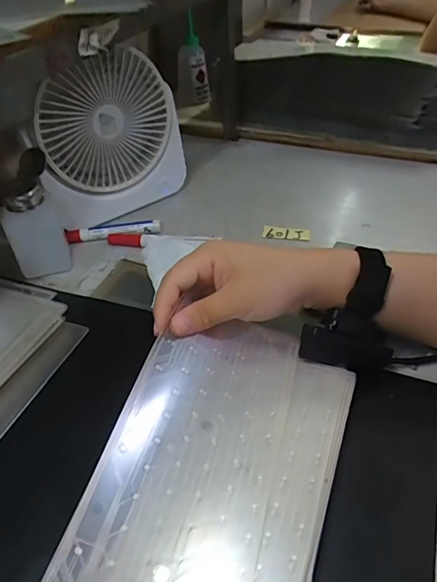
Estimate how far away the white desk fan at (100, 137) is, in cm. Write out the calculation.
Edges: (79, 61), (137, 210)
Physical size ~ 18.8 cm
Size in the image = sqrt((137 - 79)**2 + (210 - 61)**2) = 160 px
Focal length ~ 450 px
Distance from the camera = focal length * physical size / size in the image = 450 * 18.8 / 160 = 52.9 cm
